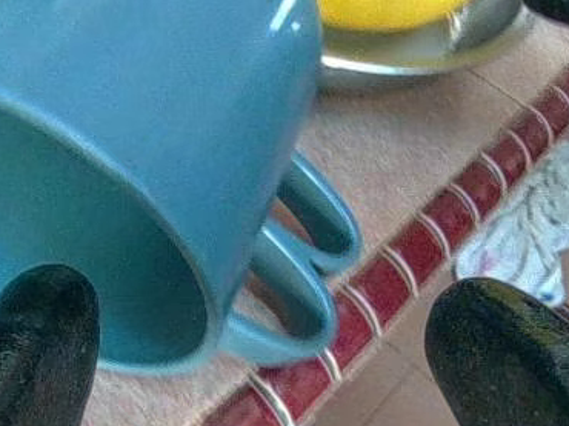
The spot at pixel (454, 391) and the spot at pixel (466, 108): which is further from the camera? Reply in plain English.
The spot at pixel (466, 108) is further.
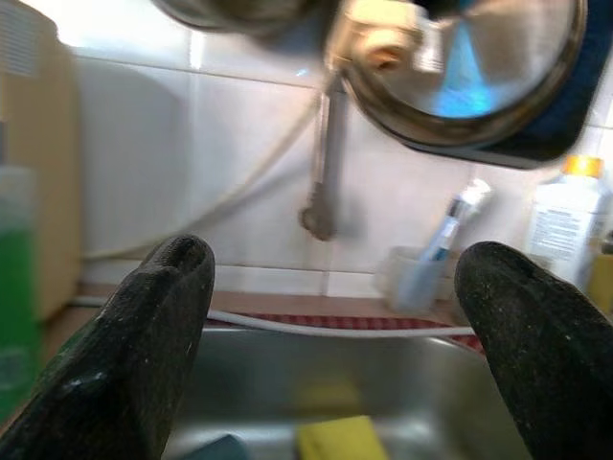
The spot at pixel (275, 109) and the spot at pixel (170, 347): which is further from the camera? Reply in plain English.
The spot at pixel (275, 109) is further.
